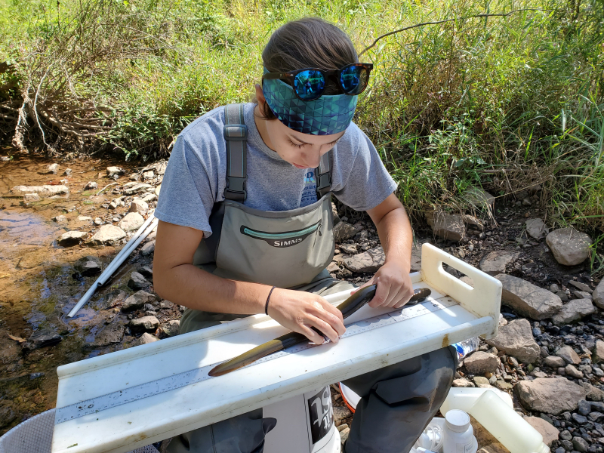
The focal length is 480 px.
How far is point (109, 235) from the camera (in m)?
4.008
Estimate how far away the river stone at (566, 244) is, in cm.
308.2
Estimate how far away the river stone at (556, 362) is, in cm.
250.8
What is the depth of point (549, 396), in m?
2.283
